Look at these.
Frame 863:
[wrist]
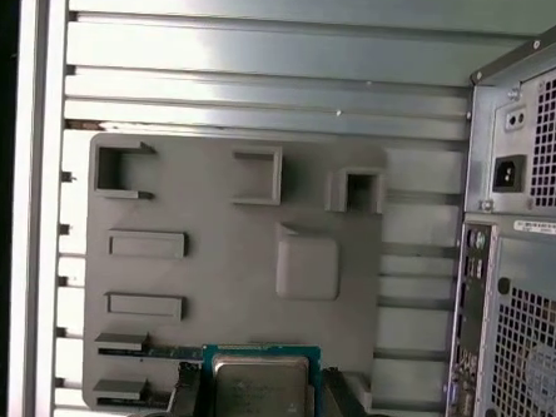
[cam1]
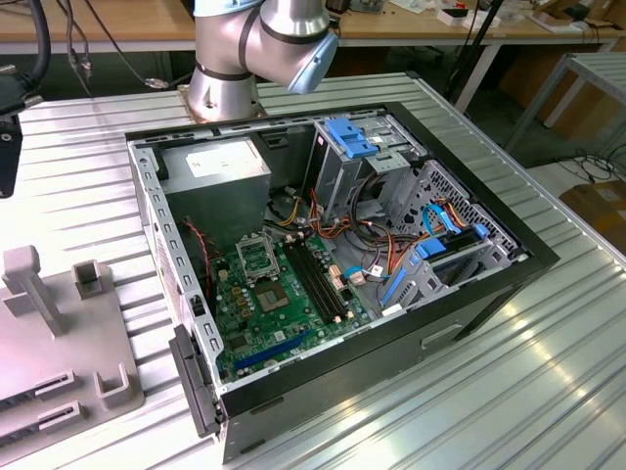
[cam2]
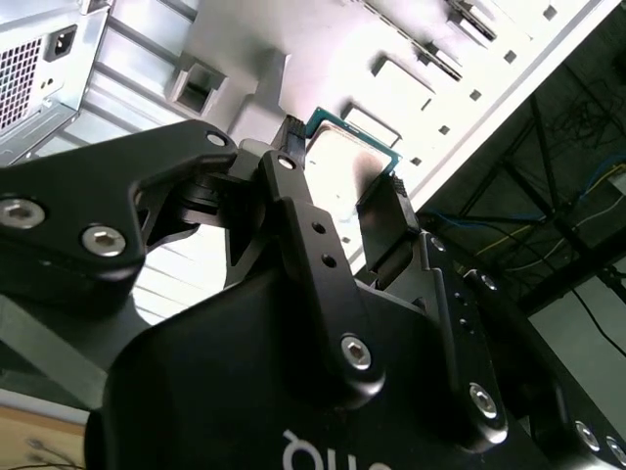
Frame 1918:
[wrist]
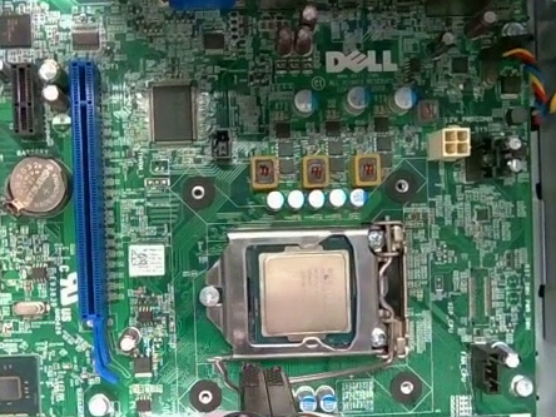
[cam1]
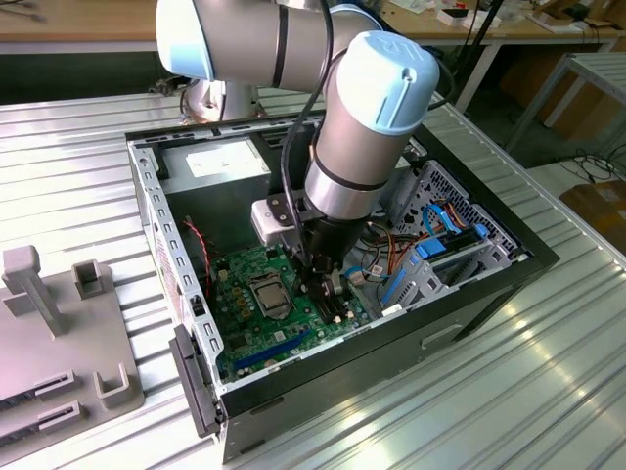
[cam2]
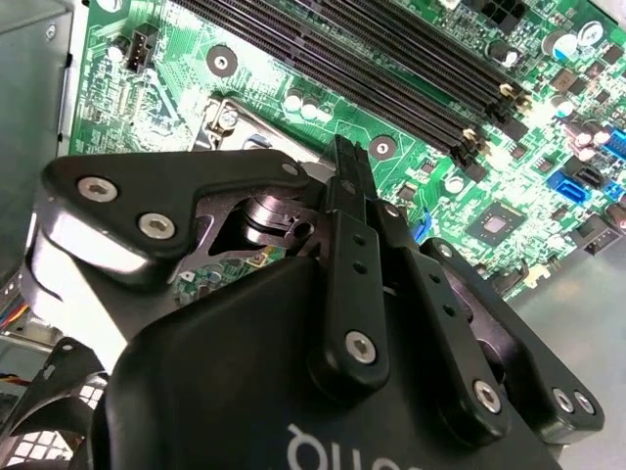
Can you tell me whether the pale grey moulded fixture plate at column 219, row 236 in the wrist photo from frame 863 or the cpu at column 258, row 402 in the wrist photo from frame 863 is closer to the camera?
the cpu

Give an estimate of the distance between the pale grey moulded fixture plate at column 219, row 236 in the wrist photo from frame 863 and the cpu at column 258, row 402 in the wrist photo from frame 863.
Around 218mm.

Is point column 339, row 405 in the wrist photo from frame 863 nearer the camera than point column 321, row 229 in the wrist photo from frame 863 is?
yes

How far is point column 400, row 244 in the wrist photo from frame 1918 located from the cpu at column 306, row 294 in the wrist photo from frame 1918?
Somewhere around 40mm.

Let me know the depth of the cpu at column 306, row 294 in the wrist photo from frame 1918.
It's roughly 178mm from the lens.

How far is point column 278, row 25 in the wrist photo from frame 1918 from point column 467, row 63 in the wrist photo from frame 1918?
That's roughly 72mm.

